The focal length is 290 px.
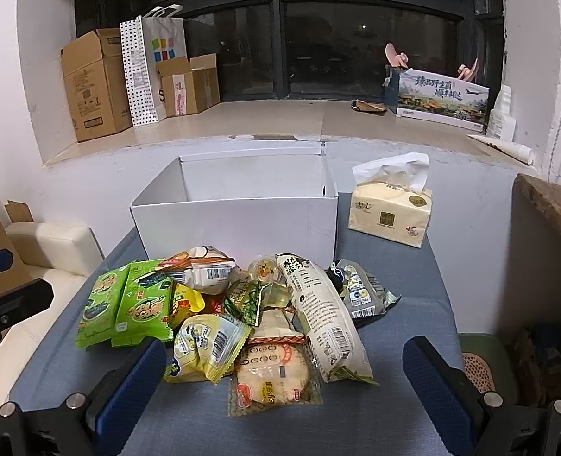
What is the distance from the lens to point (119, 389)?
0.06m

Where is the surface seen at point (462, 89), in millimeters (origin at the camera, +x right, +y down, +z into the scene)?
(536, -431, 655)

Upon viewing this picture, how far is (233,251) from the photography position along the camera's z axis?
1.301 ft

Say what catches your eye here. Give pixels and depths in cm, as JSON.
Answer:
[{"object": "desk", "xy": [287, 447], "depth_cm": 20.6}, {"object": "open white box", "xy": [236, 220], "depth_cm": 36.7}, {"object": "snacks", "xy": [250, 313], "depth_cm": 29.8}]

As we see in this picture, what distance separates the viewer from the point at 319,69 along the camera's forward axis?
952 mm

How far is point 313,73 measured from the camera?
3.168 feet

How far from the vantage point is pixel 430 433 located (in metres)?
0.20

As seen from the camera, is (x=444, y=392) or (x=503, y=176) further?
(x=503, y=176)

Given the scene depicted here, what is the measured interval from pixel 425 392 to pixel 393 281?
12.79 inches

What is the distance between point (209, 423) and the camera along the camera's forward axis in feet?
0.74

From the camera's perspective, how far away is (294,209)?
35.3 centimetres

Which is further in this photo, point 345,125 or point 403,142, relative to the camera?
point 345,125

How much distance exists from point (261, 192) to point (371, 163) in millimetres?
222

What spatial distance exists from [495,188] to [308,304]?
54.4 centimetres

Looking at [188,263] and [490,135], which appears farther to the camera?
[490,135]

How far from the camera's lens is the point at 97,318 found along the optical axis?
0.30 metres

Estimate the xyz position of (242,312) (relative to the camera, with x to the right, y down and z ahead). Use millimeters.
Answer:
(-41, 90, 297)

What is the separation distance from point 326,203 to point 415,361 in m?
0.27
